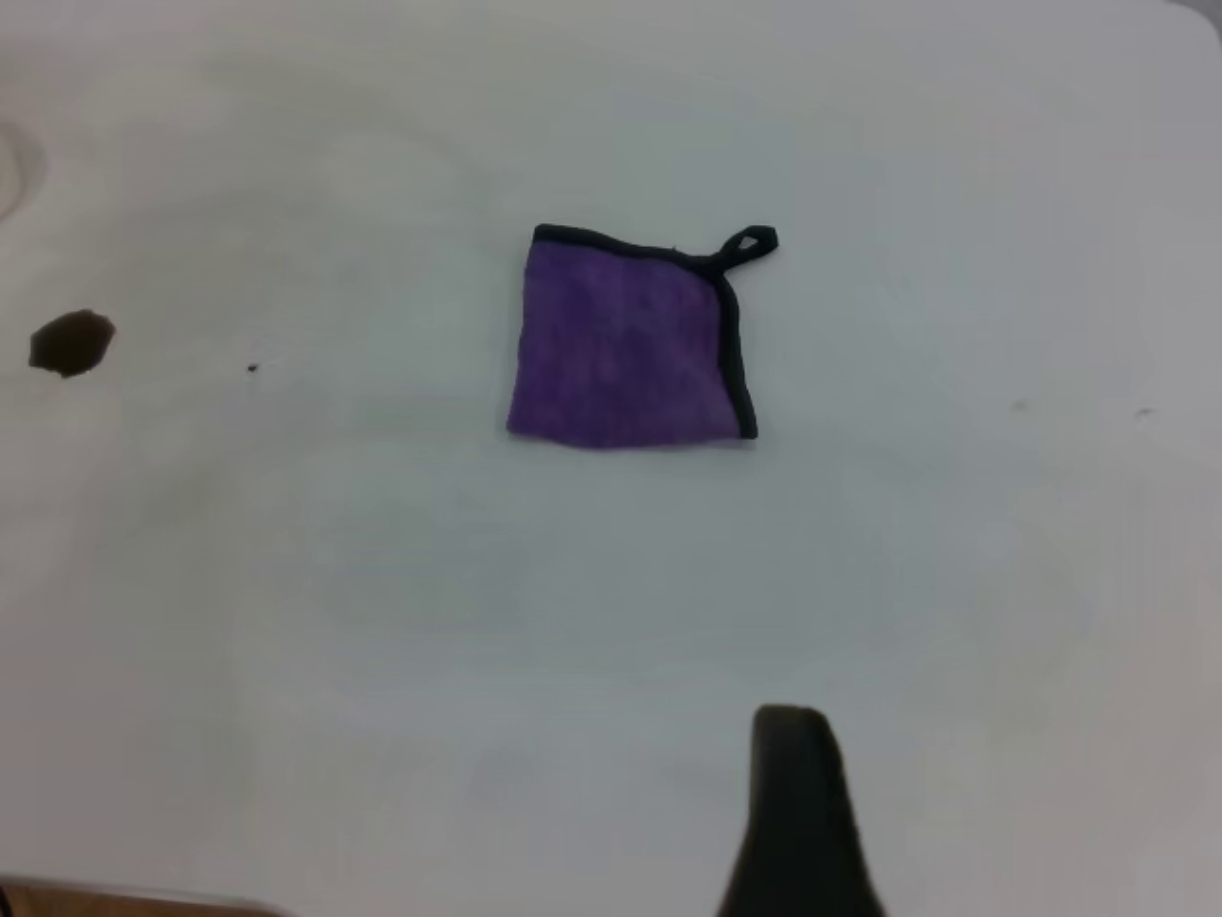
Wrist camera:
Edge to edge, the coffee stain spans 4 centimetres.
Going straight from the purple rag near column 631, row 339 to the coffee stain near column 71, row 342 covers 27 centimetres.
